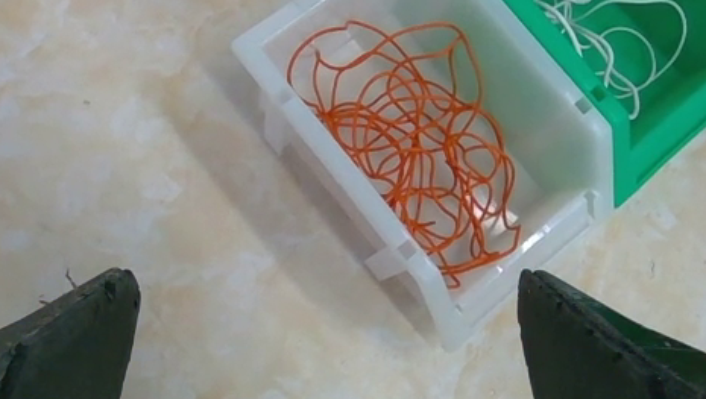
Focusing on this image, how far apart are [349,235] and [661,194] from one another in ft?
0.625

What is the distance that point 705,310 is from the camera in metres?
0.389

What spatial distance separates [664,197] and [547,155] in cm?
9.5

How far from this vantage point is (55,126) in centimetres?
35.7

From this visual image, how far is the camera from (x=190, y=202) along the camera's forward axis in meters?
0.360

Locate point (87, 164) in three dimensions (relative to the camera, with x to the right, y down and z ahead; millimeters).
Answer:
(-147, -19, 356)

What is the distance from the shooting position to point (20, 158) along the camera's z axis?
35.1 centimetres

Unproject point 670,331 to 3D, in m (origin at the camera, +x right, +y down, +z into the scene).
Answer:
(0.182, 0.076, 0.384)

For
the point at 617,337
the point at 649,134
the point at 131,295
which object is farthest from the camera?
the point at 649,134

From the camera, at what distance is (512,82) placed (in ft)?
1.120

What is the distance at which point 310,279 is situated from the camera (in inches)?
14.19

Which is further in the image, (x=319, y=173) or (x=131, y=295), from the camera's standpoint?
(x=319, y=173)

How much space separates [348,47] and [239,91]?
0.068m

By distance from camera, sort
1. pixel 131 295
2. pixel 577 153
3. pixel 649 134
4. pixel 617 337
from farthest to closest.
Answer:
pixel 649 134 > pixel 577 153 > pixel 131 295 > pixel 617 337

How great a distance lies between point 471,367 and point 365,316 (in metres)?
0.065

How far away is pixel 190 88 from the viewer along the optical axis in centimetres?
37.2

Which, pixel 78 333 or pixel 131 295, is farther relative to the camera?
pixel 131 295

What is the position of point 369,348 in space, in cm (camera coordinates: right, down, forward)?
(0.9, 8.1, 35.8)

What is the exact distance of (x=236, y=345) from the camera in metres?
0.348

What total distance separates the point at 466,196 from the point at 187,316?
0.168 m

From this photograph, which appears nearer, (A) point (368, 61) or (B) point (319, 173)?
(B) point (319, 173)

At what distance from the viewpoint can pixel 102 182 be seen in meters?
0.355
